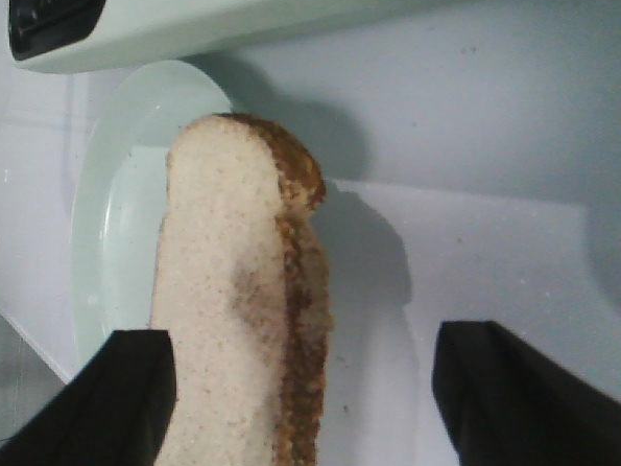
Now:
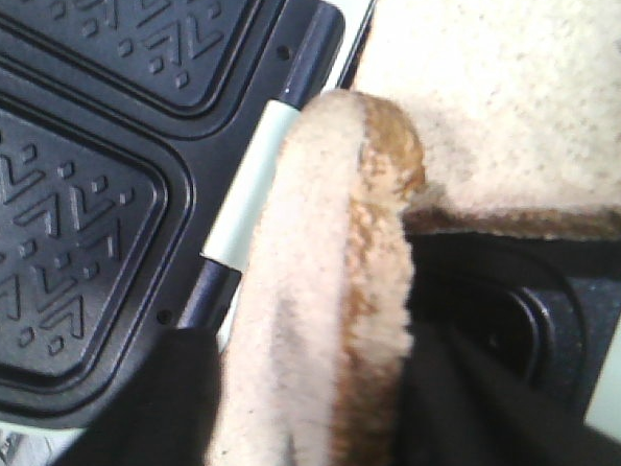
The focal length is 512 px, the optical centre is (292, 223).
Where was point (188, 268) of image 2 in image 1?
out of view
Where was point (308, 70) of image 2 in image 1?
out of view
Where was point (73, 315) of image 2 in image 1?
out of view
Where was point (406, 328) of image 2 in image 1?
on the gripper
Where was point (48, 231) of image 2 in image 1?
out of view
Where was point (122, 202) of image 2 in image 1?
out of view
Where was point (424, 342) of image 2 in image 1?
on the gripper
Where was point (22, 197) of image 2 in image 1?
out of view
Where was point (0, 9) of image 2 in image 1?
out of view
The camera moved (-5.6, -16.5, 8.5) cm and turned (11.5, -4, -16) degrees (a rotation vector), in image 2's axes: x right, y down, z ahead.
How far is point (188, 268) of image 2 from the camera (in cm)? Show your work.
In image 1: out of view, so can't triangulate
Depth ≈ 22.0 cm
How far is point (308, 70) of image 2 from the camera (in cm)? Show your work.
In image 1: out of view, so can't triangulate
Depth ≈ 23.2 cm
